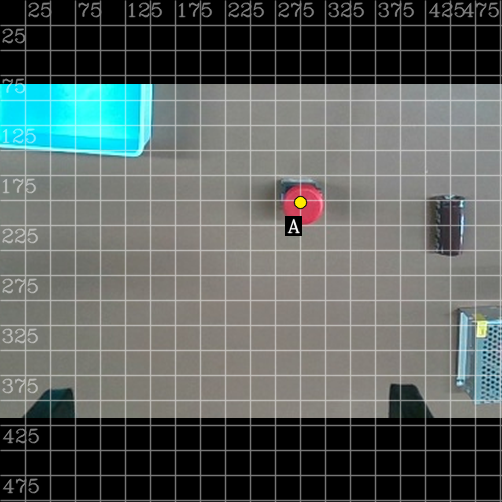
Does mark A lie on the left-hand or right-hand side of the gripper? right
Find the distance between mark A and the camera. about 499 mm
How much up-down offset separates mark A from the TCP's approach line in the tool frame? 30 mm up
